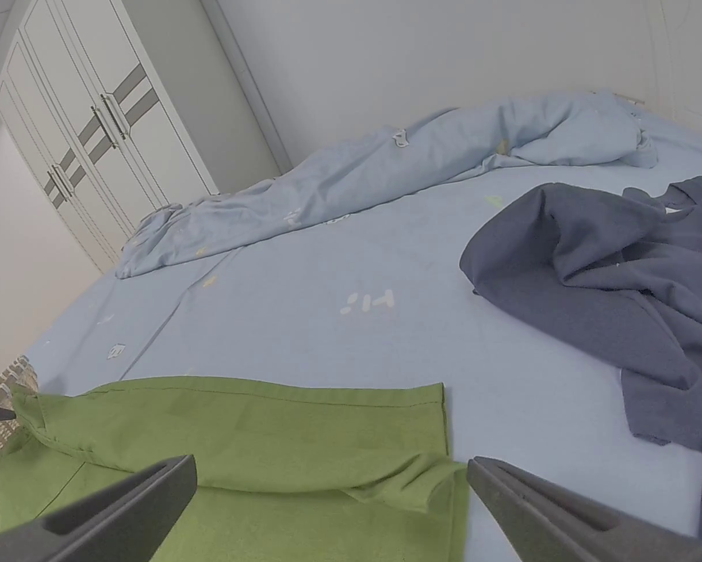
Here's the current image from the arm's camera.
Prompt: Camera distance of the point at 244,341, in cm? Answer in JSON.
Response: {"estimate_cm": 28.5}

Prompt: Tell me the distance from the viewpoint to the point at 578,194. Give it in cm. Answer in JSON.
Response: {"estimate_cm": 17.5}

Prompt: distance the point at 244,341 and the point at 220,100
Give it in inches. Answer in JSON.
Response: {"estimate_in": 54.3}

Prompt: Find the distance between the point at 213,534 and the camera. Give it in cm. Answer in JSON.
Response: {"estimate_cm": 12.3}

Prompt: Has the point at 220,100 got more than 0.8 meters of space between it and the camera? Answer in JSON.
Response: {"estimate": true}

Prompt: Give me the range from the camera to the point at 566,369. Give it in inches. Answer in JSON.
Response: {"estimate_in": 6.2}

